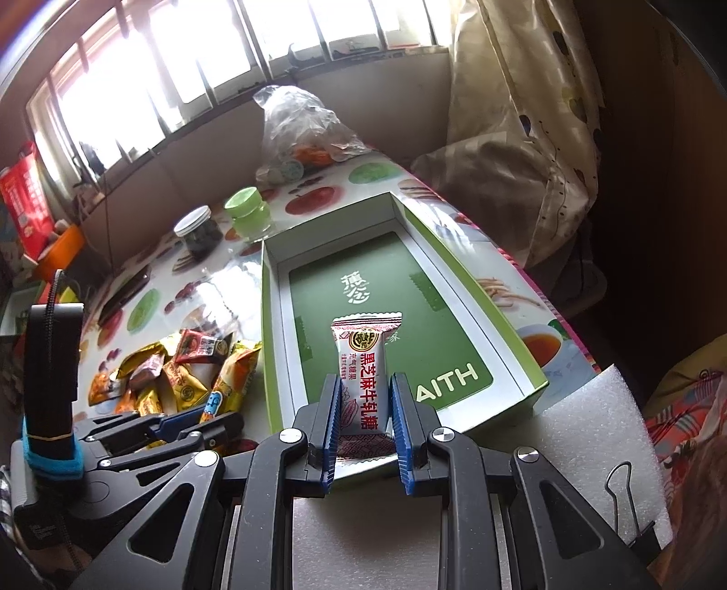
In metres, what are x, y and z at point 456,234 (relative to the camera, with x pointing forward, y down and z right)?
(0.260, -0.074, 0.093)

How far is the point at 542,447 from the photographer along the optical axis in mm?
116

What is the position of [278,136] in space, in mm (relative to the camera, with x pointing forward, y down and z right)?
(426, -318, -155)

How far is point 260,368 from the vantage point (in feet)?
0.708

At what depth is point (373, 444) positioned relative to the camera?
0.104m

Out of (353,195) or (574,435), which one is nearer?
(574,435)

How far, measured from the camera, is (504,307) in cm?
19.2

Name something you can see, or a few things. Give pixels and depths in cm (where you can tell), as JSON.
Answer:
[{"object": "white foam sheet", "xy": [591, 431]}, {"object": "white candy pack", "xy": [366, 367], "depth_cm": 11.7}, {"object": "binder clip", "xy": [622, 495]}, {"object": "box", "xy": [273, 340], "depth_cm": 20.2}]

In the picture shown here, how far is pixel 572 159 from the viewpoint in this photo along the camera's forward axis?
0.361 metres

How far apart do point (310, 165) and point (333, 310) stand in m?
0.387

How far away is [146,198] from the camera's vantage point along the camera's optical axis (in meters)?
0.516

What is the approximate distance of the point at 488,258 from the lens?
0.229 m

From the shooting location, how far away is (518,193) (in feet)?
1.529

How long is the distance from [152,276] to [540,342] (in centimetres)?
58.8

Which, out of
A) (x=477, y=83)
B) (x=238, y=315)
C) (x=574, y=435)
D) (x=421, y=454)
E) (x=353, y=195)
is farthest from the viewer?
(x=477, y=83)

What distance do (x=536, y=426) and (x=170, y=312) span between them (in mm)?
411

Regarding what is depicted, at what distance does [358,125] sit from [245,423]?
0.646m

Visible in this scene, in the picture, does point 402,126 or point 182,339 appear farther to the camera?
point 402,126
